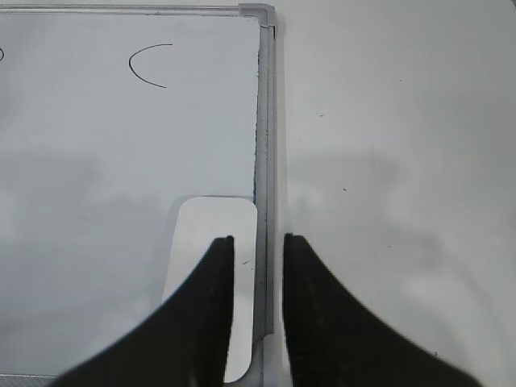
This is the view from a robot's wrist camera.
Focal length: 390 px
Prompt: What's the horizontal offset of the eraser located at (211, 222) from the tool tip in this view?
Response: For the eraser located at (211, 222): 1.3 in to the left.

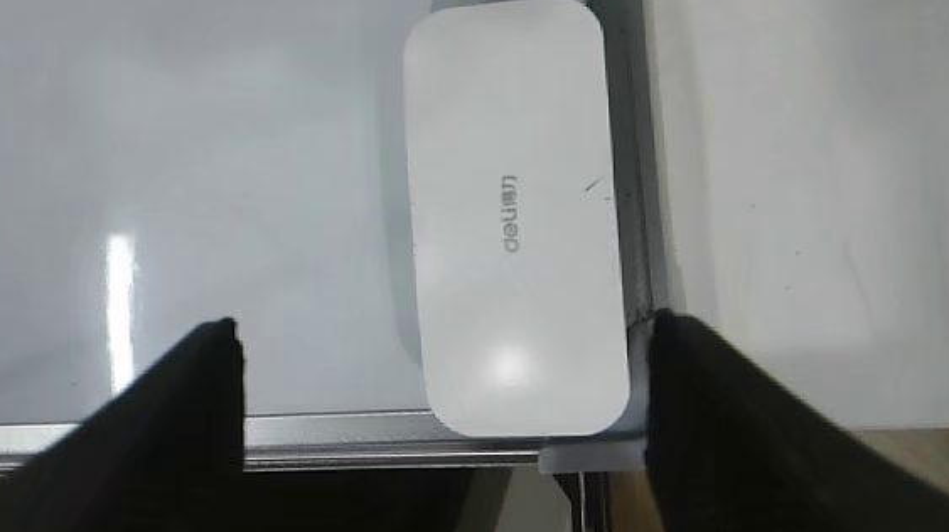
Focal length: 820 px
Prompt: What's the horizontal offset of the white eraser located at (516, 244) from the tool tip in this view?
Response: For the white eraser located at (516, 244): 1.0 in to the right.

